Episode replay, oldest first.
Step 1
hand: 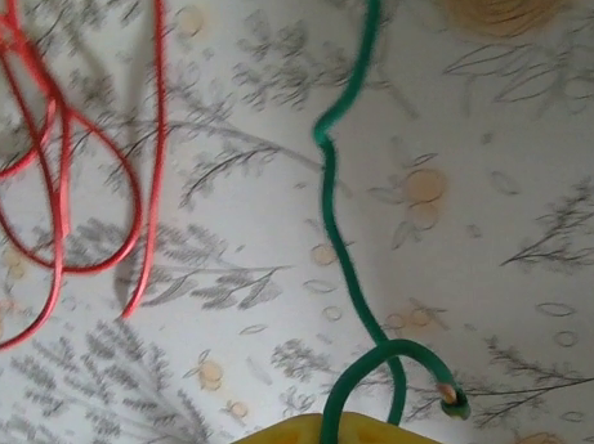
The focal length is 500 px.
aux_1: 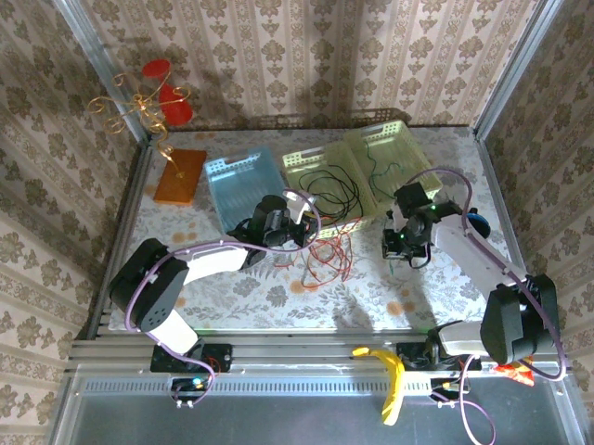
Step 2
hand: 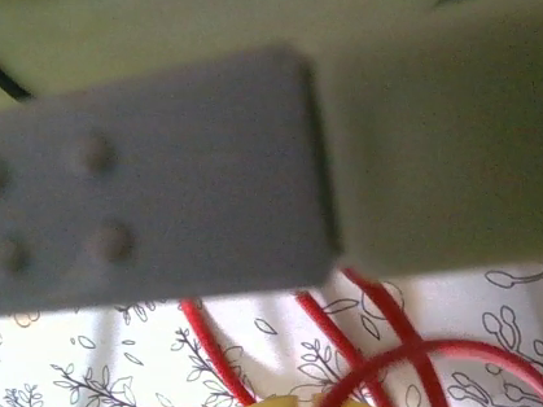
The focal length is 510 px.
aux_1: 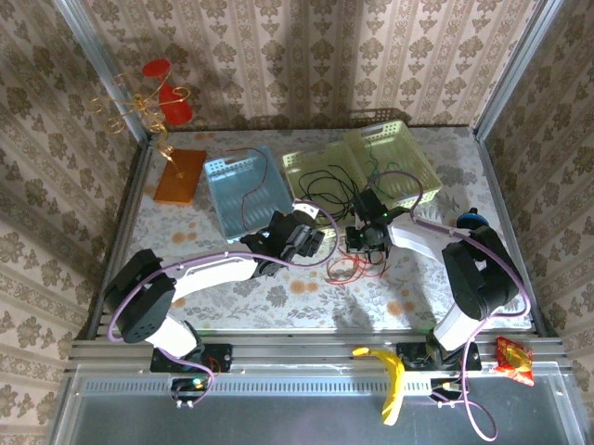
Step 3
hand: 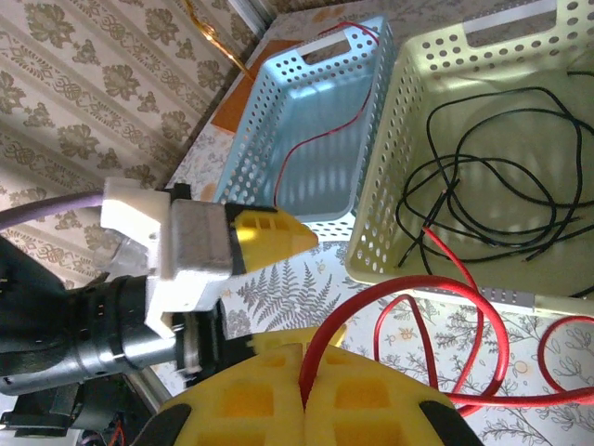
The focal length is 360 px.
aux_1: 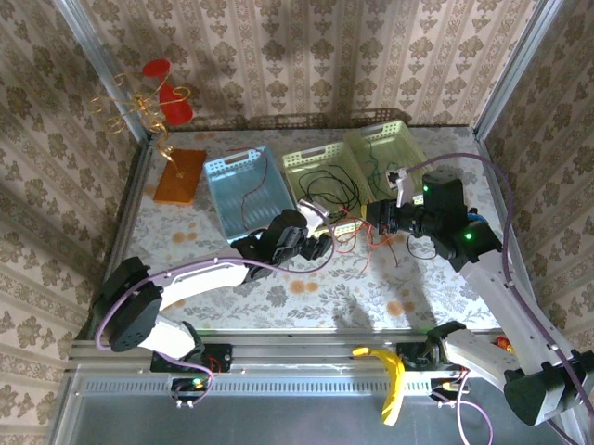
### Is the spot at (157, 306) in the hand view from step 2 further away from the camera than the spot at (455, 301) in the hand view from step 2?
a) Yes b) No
a) Yes

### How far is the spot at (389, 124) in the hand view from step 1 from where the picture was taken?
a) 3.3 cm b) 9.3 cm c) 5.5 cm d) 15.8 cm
d) 15.8 cm

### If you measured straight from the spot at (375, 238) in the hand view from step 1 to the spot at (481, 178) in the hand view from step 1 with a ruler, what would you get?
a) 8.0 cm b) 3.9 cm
b) 3.9 cm

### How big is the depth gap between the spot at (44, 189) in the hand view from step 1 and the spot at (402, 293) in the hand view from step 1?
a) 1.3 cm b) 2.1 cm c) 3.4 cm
c) 3.4 cm

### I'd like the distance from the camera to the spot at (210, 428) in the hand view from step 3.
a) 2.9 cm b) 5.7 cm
b) 5.7 cm

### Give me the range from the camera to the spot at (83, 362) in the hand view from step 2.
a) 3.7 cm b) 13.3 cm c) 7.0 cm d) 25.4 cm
b) 13.3 cm

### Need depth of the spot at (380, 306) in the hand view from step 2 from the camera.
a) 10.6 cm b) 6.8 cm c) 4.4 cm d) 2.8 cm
a) 10.6 cm

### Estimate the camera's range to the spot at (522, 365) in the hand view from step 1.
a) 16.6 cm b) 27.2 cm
a) 16.6 cm

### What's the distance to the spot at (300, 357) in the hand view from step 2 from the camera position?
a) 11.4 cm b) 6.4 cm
a) 11.4 cm

